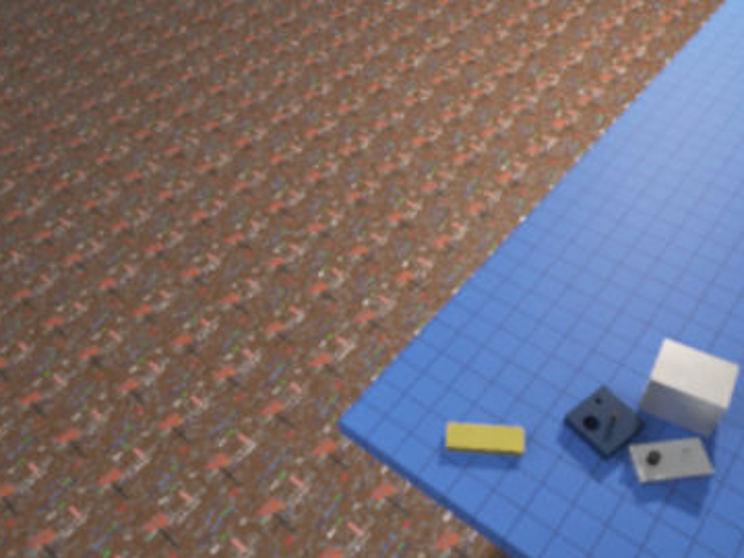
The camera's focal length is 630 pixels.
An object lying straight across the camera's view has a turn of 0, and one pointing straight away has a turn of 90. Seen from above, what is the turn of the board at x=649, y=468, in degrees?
4
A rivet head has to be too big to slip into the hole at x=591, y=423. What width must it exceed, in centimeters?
1.8
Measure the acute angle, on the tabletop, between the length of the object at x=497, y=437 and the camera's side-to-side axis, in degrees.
8
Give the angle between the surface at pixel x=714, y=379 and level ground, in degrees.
0
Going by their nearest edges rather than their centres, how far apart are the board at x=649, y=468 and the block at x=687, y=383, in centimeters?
1.3
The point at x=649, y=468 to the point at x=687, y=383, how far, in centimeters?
9.4
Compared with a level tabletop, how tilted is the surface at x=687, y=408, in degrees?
90
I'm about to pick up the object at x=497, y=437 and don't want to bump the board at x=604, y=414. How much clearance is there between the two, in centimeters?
4.6
